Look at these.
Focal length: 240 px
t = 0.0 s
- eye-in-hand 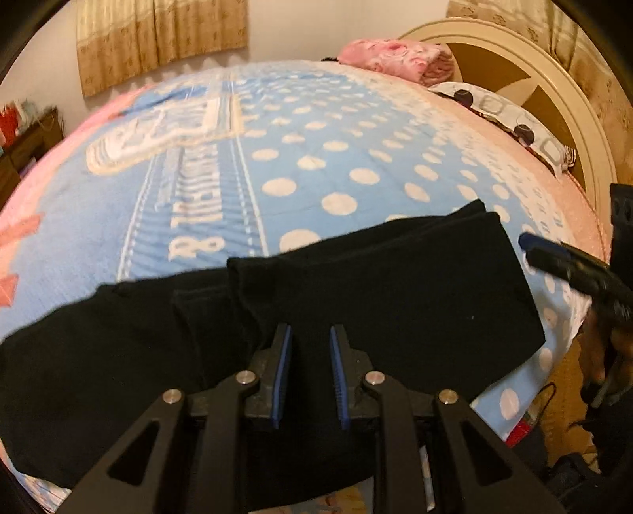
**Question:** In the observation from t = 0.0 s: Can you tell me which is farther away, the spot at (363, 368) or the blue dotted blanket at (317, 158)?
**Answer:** The blue dotted blanket at (317, 158)

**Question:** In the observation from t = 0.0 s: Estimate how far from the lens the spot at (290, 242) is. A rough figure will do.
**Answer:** 187 mm

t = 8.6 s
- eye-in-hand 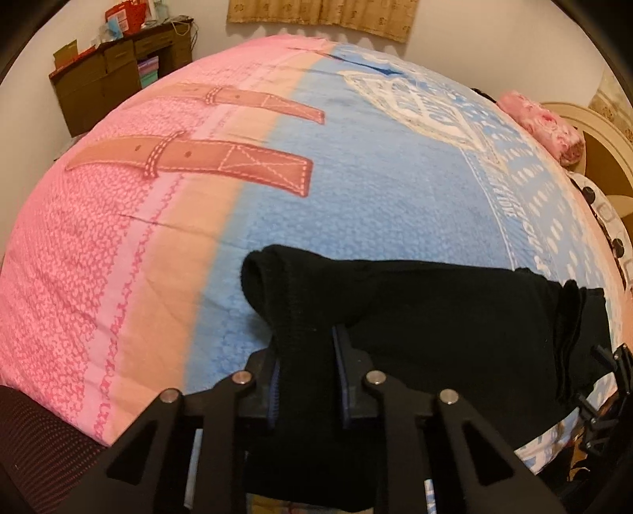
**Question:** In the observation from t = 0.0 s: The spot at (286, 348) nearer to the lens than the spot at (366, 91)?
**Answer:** Yes

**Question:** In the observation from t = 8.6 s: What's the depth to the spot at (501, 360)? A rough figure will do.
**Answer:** 126 mm

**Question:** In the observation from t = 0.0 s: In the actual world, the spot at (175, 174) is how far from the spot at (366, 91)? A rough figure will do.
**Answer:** 568 mm

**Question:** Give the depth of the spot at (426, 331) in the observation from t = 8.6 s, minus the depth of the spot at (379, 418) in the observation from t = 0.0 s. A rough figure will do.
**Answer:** 73 mm

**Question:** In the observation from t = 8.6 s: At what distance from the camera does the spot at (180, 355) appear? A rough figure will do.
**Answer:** 120 mm

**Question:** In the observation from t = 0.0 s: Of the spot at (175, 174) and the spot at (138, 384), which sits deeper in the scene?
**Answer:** The spot at (175, 174)

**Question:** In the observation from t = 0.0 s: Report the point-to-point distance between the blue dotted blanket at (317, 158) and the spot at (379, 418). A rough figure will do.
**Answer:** 270 mm

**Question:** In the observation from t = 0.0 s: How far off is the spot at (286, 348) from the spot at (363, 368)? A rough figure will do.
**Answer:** 33 mm

